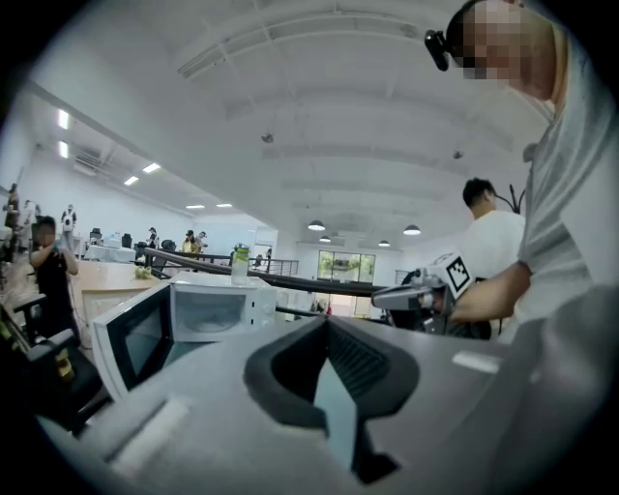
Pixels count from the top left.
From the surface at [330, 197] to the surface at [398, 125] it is 3.5 m.
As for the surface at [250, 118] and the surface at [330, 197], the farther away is the surface at [330, 197].
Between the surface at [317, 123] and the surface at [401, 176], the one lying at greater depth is the surface at [401, 176].
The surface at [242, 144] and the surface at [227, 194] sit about 1.2 m from each other.
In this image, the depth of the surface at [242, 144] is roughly 2.8 m.
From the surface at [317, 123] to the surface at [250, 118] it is 1.3 m.
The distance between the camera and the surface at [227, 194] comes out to 2.8 m.
